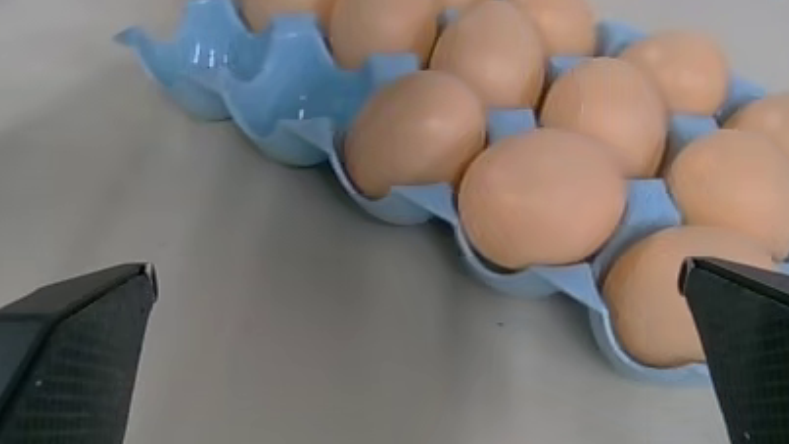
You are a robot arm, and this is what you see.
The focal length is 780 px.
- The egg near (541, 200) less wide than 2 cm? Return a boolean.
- False
